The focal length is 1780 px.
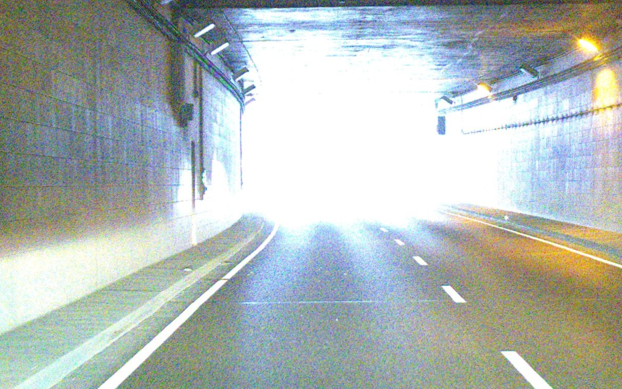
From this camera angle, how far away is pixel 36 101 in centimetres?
1649

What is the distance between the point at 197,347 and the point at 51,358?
8.57 ft

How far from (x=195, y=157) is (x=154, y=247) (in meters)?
7.02

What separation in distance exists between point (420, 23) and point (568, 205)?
42.8ft

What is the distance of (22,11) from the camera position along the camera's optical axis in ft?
52.1

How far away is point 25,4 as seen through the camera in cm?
1597

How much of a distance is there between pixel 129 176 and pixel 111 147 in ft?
5.16

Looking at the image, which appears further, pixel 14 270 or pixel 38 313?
pixel 38 313

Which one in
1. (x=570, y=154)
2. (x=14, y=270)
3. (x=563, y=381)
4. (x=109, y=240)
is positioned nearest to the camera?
(x=563, y=381)

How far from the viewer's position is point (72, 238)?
60.5ft

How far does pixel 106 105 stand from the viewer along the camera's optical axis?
69.6 ft

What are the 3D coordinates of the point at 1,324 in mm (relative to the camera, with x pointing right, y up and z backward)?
(-2575, -1075, -14837)

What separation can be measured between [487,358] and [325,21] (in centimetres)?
2168

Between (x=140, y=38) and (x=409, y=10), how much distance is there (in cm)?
1069

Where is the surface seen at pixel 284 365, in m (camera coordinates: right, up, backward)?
(-0.22, -1.38, -14.49)

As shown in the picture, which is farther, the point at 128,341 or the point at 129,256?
the point at 129,256

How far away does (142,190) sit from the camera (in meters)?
24.7

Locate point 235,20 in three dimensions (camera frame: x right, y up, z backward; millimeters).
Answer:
(-1514, 3460, -35609)

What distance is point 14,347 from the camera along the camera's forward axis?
14312 mm

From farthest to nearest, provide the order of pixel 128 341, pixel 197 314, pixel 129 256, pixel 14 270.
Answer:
pixel 129 256 → pixel 197 314 → pixel 128 341 → pixel 14 270

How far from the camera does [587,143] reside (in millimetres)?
44849

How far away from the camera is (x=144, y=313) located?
1805cm

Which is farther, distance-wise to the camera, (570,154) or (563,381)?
(570,154)
